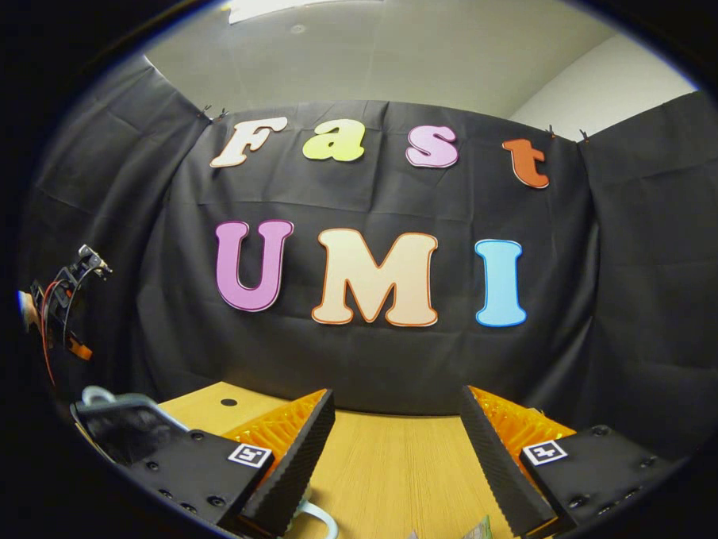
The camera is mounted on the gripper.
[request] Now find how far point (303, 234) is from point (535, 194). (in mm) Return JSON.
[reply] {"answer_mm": 866}
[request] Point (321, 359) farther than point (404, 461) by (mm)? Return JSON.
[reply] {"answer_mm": 277}
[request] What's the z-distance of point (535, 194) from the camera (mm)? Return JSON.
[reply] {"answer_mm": 759}
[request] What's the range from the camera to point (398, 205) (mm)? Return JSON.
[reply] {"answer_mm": 777}
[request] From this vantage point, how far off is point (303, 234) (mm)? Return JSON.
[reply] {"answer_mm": 769}
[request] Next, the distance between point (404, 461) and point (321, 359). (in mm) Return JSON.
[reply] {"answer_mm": 404}
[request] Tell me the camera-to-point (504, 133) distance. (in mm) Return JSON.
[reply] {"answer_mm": 821}
